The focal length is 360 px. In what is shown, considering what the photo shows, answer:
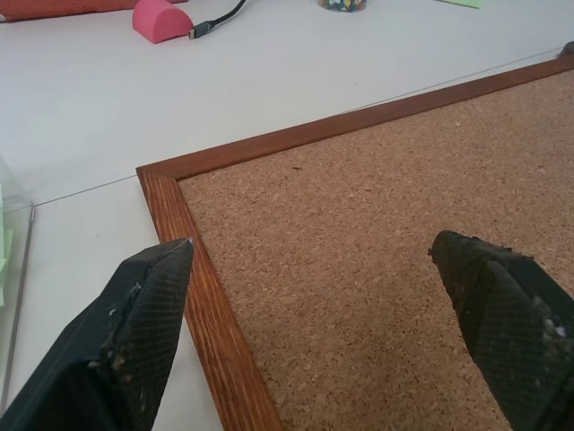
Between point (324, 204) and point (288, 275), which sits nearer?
point (288, 275)

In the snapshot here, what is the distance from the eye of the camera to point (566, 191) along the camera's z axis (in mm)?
191

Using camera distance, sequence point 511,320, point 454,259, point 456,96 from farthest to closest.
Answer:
point 456,96, point 454,259, point 511,320

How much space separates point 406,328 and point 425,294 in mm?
19

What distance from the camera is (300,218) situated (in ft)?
0.57

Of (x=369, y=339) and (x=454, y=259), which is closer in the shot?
(x=454, y=259)

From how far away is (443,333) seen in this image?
0.14 metres

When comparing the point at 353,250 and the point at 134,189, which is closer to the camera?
the point at 353,250

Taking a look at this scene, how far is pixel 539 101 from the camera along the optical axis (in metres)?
0.26

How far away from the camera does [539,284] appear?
2.65 inches

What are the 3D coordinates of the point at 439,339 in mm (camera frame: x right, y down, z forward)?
(58, 47, 134)

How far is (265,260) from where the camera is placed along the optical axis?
157 mm

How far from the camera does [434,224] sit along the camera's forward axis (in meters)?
0.17

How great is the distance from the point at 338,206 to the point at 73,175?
0.15m

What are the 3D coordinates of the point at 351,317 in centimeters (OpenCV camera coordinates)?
(2.5, 3.9, 13.9)

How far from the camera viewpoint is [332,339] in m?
0.13

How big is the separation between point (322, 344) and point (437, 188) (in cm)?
11.0

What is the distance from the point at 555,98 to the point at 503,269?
0.27 metres

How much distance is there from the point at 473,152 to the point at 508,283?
0.17 meters

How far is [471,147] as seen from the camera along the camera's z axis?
0.712ft

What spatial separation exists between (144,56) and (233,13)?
4.89 inches

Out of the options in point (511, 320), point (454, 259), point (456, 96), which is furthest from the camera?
point (456, 96)

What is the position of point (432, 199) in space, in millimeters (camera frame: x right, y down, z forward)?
(77, -10, 185)
